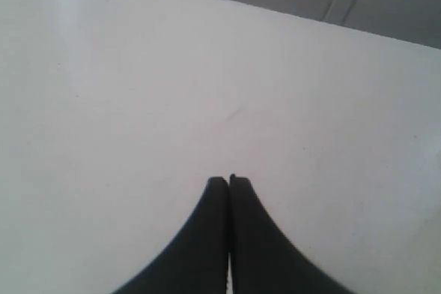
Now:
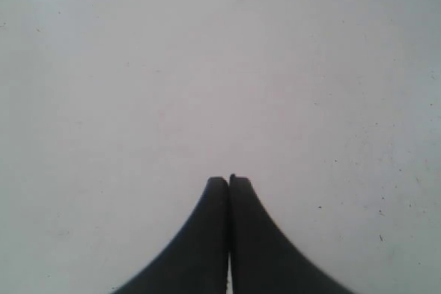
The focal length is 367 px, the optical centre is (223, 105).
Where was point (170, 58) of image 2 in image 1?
[168, 175]
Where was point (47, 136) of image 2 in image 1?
[75, 238]
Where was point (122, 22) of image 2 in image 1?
[136, 137]
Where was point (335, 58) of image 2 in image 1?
[290, 184]
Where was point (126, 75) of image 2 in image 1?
[135, 188]
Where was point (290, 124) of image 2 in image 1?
hidden
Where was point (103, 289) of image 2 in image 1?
out of view
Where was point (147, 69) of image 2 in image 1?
[150, 183]
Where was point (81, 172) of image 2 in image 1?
[96, 271]
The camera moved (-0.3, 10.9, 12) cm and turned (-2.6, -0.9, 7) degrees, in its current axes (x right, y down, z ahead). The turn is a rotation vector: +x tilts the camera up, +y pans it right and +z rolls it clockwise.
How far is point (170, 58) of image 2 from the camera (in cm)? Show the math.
Match in image 1: (168, 175)
Lens distortion: small
With the camera's turn undone = (168, 175) rotated by (2.6, 0.9, -7) degrees = (182, 164)
Disparity in y = 164 - 58 = 106 px
Pixels from centre = 164 - 105 = 59 px
Depth = (focal length · move down - pixels from centre · move ahead) / disparity = (367 · 10.9 - 59 · 12) / 106 = (4000.3 - 708) / 106 = 3292.3 / 106 = 31.1 cm
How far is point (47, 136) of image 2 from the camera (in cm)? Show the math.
Match in image 1: (75, 238)
Lens distortion: small
With the camera's turn undone = (75, 238) rotated by (2.6, 0.9, -7) degrees = (100, 235)
Disparity in y = 235 - 136 = 99 px
Pixels from centre = 235 - 105 = 130 px
Depth = (focal length · move down - pixels from centre · move ahead) / disparity = (367 · 10.9 - 130 · 12) / 99 = (4000.3 - 1560) / 99 = 2440.3 / 99 = 24.6 cm
